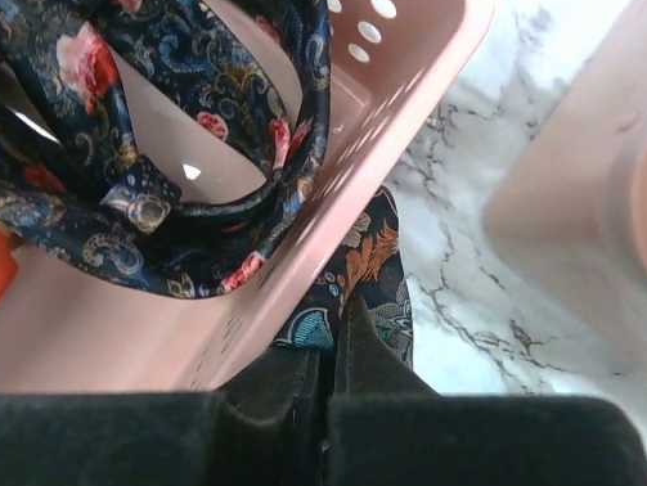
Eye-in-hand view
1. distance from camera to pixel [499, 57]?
19.9 cm
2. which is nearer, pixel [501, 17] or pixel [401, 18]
pixel [401, 18]
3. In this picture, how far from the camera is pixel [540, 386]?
20.3 cm
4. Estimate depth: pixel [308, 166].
13.2 cm
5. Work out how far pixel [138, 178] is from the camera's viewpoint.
14.7 cm
